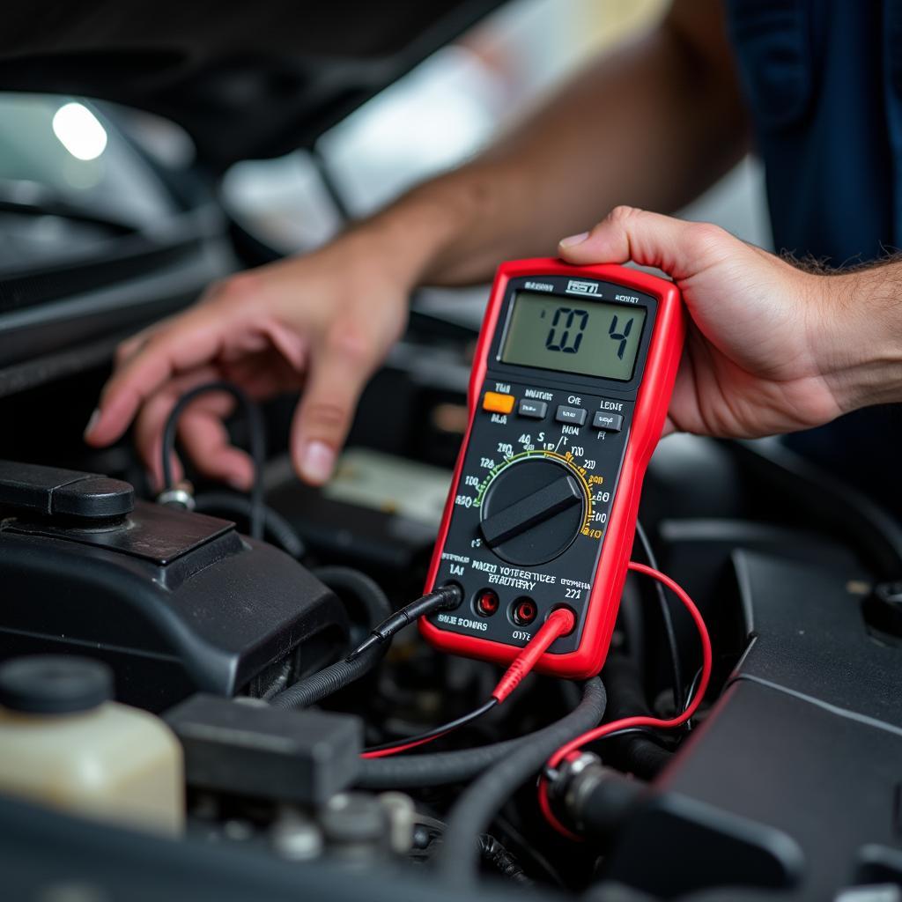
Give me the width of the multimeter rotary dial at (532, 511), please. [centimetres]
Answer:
approximately 4.6 cm
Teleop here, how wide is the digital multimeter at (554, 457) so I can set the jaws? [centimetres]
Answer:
approximately 8.2 cm
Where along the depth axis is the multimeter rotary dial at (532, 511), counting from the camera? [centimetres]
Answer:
approximately 71.3 cm
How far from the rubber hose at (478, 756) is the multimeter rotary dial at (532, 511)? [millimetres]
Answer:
approximately 141 mm
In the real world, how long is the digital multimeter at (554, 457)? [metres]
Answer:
approximately 0.187 m
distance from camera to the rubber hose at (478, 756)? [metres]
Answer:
approximately 0.607 m
